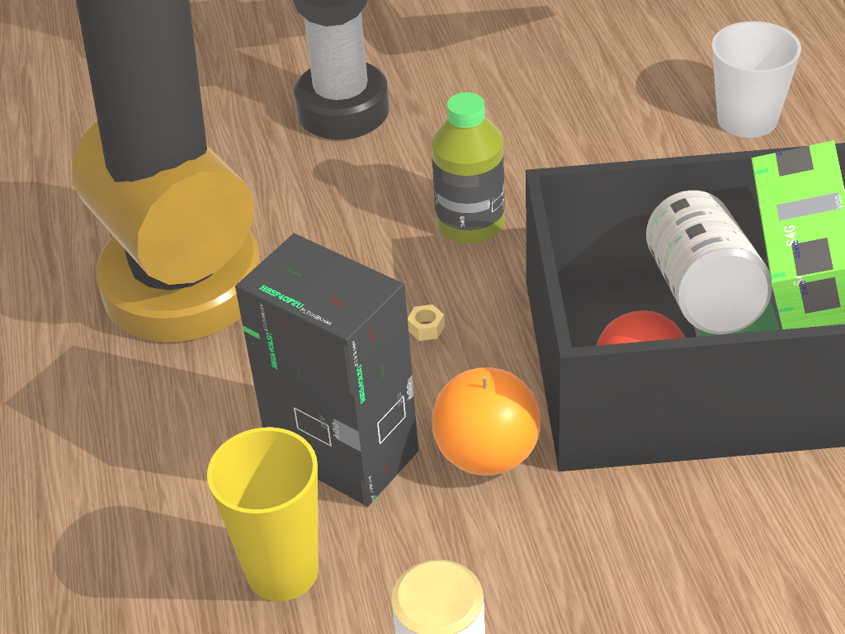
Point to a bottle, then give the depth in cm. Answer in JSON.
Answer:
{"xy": [468, 172], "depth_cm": 122.5}

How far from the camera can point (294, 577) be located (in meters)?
1.013

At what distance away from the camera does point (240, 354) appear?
120.1 centimetres

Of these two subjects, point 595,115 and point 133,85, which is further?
point 595,115

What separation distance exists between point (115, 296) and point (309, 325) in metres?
0.283

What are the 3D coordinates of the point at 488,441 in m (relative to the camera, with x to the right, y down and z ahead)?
(0.046, 0.086, 1.053)

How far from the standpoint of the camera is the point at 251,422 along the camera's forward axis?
1149 mm

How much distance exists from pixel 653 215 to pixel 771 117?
0.262m

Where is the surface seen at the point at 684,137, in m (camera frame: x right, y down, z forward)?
(0.237, -0.162, 1.365)

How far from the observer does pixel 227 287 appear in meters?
1.205

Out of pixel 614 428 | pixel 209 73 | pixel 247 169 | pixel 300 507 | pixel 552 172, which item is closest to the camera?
pixel 300 507

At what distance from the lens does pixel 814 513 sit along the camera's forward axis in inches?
41.78

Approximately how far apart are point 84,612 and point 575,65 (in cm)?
71.7

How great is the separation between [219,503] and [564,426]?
0.838ft

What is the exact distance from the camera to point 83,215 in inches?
52.45

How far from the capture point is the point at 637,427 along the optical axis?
1.070 meters

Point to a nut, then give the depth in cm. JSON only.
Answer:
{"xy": [423, 316], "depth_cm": 121.2}

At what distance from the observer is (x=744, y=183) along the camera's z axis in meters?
1.170

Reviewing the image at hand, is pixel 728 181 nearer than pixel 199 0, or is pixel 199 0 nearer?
pixel 728 181
